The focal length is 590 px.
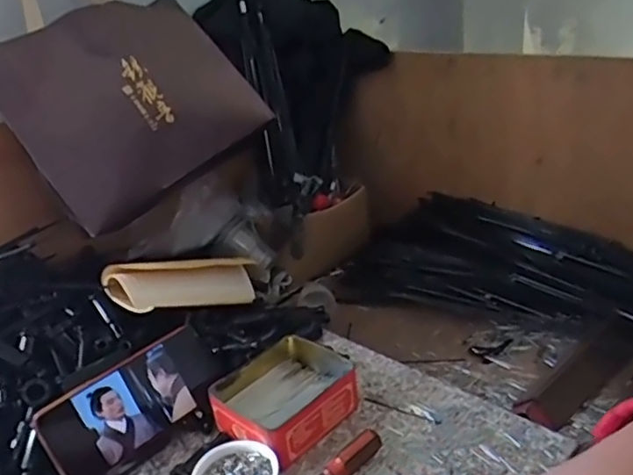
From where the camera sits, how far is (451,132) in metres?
0.912

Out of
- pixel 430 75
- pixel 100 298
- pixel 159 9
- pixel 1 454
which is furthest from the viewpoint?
pixel 430 75

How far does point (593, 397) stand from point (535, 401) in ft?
0.265

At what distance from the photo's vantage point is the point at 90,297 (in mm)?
662

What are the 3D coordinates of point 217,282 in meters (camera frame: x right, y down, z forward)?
(-0.130, 0.060, 0.779)

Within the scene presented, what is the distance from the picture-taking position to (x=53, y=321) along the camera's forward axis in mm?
645

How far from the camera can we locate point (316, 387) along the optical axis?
24.43 inches

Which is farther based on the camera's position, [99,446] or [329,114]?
[329,114]

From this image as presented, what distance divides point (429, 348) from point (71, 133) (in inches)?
19.09

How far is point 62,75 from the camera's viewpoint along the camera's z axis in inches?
26.11

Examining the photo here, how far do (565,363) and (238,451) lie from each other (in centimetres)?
35.1

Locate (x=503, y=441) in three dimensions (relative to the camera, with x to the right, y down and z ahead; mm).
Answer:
(174, 190, 536)

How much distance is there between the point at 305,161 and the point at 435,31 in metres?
0.591

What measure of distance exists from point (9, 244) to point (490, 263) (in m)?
0.602

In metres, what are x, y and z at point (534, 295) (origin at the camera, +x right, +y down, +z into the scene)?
(0.278, 0.074, 0.743)

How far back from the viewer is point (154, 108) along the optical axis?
0.708m

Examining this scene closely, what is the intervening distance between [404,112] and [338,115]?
4.14 inches

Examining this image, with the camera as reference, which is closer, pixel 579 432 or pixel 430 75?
pixel 579 432

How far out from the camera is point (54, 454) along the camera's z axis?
1.654ft

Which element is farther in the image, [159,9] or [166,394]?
[159,9]

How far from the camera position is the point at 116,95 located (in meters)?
0.686

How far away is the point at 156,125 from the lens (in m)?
0.708

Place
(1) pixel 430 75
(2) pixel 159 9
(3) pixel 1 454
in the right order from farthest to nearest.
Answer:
(1) pixel 430 75
(2) pixel 159 9
(3) pixel 1 454
